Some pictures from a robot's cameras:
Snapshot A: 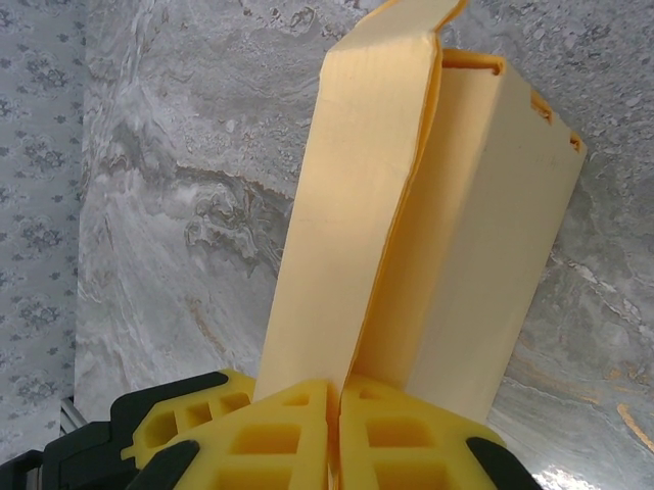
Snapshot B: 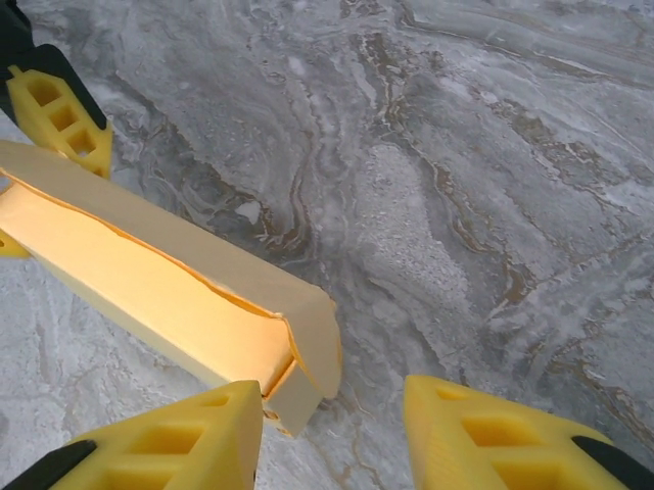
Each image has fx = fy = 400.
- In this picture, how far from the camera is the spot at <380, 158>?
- 330 millimeters
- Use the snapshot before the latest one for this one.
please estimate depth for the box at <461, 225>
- 89 millimeters
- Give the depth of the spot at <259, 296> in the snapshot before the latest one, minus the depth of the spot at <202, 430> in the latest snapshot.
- 212 millimeters
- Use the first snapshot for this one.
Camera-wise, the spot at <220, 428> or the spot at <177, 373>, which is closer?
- The spot at <220, 428>
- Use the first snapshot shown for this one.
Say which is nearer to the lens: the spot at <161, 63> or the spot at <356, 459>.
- The spot at <356, 459>
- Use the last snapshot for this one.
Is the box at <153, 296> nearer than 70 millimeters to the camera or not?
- No
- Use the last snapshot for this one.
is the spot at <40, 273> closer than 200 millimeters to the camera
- No
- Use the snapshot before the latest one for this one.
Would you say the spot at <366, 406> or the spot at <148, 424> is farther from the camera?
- The spot at <148, 424>
